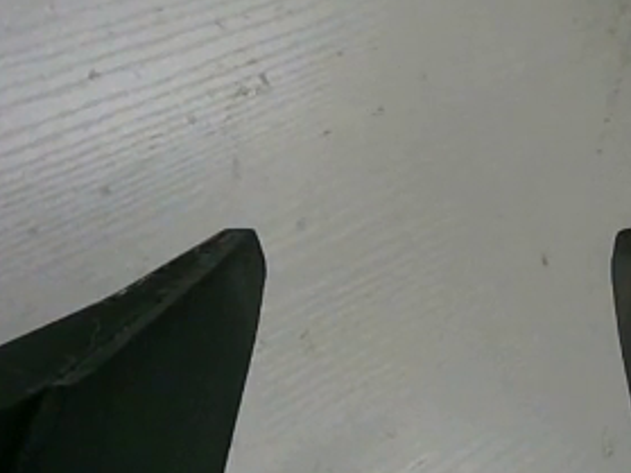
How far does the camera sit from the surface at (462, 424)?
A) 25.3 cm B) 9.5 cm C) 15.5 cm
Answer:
A
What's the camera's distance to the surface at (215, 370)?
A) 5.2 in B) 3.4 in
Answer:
A
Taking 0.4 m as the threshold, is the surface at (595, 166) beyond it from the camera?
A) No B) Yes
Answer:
A
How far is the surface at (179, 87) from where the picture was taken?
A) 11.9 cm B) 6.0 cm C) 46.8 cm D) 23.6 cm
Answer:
D
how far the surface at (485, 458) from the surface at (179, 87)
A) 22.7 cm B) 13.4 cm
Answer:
B
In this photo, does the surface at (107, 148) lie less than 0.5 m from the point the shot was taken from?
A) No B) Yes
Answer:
B
